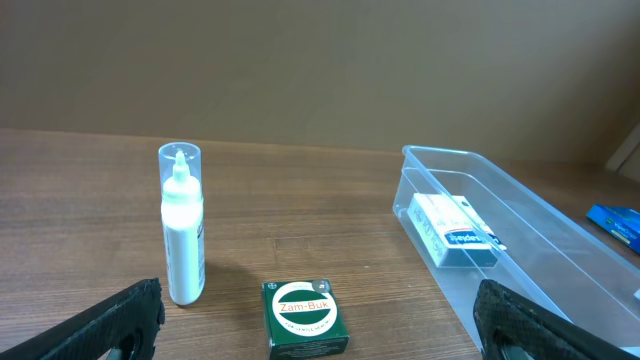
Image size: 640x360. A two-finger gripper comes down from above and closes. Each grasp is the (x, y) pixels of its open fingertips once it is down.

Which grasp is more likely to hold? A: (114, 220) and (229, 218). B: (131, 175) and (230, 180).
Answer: B

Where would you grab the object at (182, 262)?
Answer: [[143, 190], [215, 187]]

